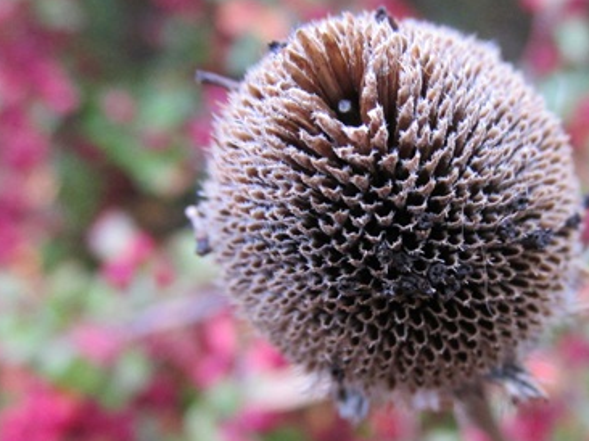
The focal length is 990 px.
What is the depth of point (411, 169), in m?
0.05
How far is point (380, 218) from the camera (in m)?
0.05
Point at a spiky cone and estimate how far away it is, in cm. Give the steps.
Location: (395, 210)
Opposite edges: (279, 45), (523, 393)
Apparent span = √((523 − 279)² + (393 − 45)²) = 425 px
Physical span ≈ 2.1 cm
Distance = focal length × physical span ÷ apparent span = 990 × 2.1 ÷ 425 = 4.9 cm
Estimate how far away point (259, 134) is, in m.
0.05
